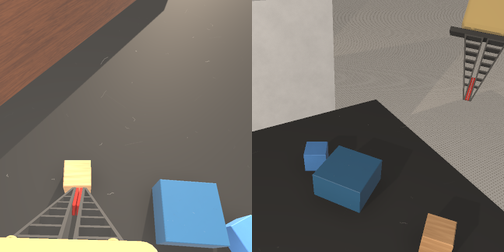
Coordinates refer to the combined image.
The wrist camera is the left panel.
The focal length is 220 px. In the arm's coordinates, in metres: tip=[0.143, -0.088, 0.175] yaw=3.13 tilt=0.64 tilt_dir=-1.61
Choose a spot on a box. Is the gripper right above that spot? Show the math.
Box: pixel (188, 214)
Where the gripper would land, going straight down: (82, 228)
Gap right in the image ≈ 0.144 m
Gap up in the image ≈ 0.015 m
Image right, in the arm's axes = (cos(yaw), sin(yaw)) = (cos(3.13), sin(3.13)) = (-1.000, 0.012)
Image up, in the arm's axes = (-sin(yaw), cos(yaw)) = (-0.012, -1.000)
Move = gap right × image right + gap up × image up = 0.144 × (-1.000, 0.012) + 0.015 × (-0.012, -1.000) = (-0.144, -0.013) m
New position = tip + move = (0.143, -0.088) + (-0.144, -0.013) = (-0.001, -0.101) m
Length of the move = √((-0.144)² + (-0.013)²) = 0.145 m
Lined up (within 0.02 m)? 0.145 ≥ 0.02, so no
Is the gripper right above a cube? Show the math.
Cube: pixel (76, 175)
Where the gripper would land, going straight down: (82, 228)
Gap right in the image ≈ -0.012 m
Gap up in the image ≈ 0.066 m
Image right, in the arm's axes = (cos(yaw), sin(yaw)) = (cos(3.13), sin(3.13)) = (-1.000, 0.012)
Image up, in the arm's axes = (-sin(yaw), cos(yaw)) = (-0.012, -1.000)
Move = gap right × image right + gap up × image up = -0.012 × (-1.000, 0.012) + 0.066 × (-0.012, -1.000) = (0.011, -0.066) m
New position = tip + move = (0.143, -0.088) + (0.011, -0.066) = (0.154, -0.154) m
Length of the move = √(0.011² + (-0.066)²) = 0.067 m
Lined up (within 0.02 m)? 0.067 ≥ 0.02, so no
